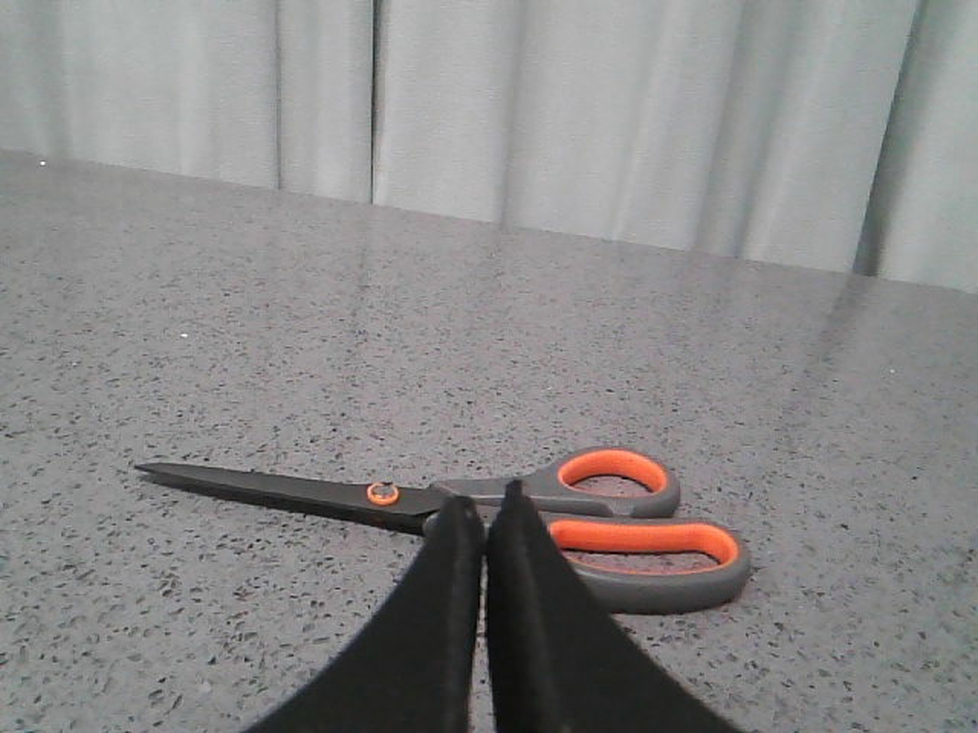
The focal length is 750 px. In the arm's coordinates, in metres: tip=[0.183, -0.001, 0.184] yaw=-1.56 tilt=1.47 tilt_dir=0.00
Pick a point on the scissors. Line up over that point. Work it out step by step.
Scissors: at (586, 519)
Spot straight below the gripper: below the image
Gap right in the image ≈ 0.046 m
Gap up in the image ≈ 0.109 m
Image right, in the arm's axes = (cos(yaw), sin(yaw)) = (cos(-1.56), sin(-1.56)) = (0.011, -1.000)
Image up, in the arm's axes = (-sin(yaw), cos(yaw)) = (1.000, 0.011)
Move = gap right * image right + gap up * image up = 0.046 * (0.011, -1.000) + 0.109 * (1.000, 0.011) = (0.110, -0.045) m
Target = tip + move = (0.183, -0.001) + (0.110, -0.045) = (0.293, -0.046) m
Distance to move = sqrt(0.110^2 + (-0.045)^2) = 0.119 m
Lined up already (within 0.02 m)? 0.119 >= 0.02, so no
